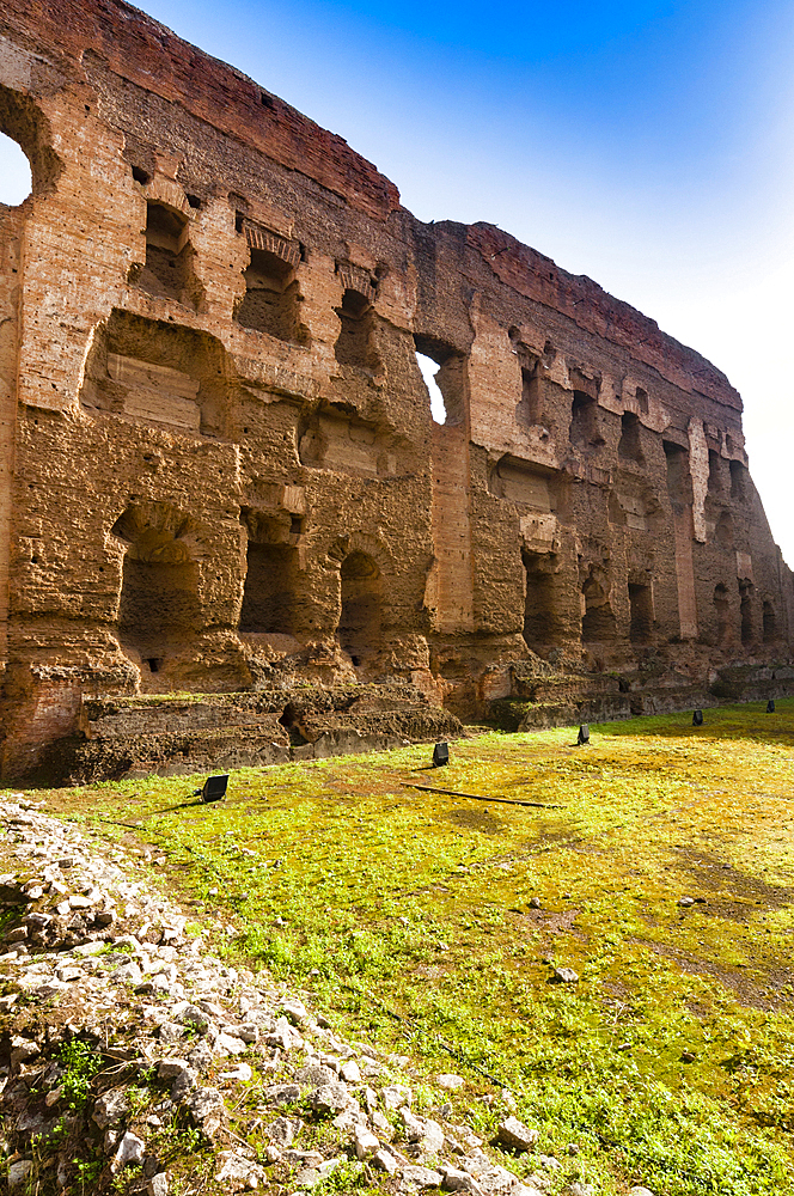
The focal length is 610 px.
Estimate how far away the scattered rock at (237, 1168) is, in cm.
137.2
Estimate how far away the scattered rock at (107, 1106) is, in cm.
154.7
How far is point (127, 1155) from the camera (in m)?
1.426
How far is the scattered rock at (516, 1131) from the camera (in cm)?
155.0
